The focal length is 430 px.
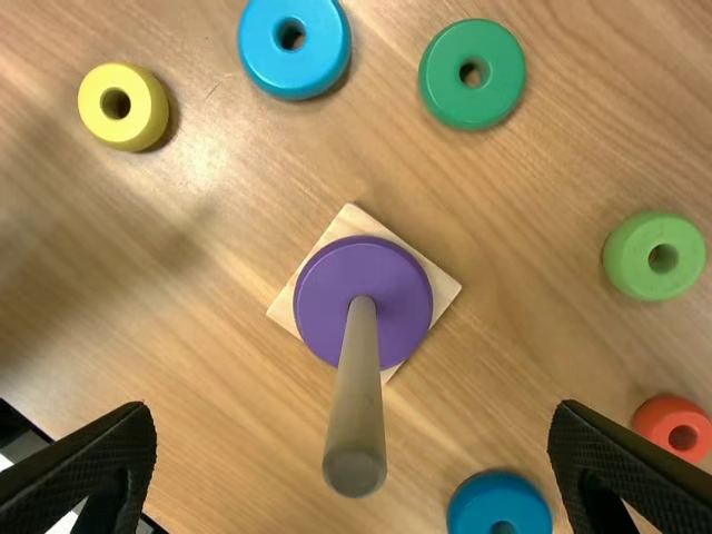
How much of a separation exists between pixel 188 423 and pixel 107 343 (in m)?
0.08

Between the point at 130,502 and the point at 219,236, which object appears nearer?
the point at 130,502

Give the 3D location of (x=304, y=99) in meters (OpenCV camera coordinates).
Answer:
(-0.027, -0.101, 0.256)

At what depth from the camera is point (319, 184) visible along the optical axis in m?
0.26

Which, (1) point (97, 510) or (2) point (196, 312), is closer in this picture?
(1) point (97, 510)

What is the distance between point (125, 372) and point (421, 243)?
213mm

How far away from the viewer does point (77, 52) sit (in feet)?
0.84

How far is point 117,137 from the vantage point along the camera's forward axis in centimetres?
24.3

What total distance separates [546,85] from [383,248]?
0.14m

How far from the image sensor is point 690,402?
267mm

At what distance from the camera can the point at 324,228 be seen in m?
0.27

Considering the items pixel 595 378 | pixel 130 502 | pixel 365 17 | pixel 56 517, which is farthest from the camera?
pixel 595 378

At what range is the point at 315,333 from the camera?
0.24m

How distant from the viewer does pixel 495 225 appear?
264 mm

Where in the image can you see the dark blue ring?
[494, 498]

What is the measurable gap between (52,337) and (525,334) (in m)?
0.31

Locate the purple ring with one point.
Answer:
(403, 290)

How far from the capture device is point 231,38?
252 millimetres

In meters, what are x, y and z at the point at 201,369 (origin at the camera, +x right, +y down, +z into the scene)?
(-0.097, 0.067, 0.285)
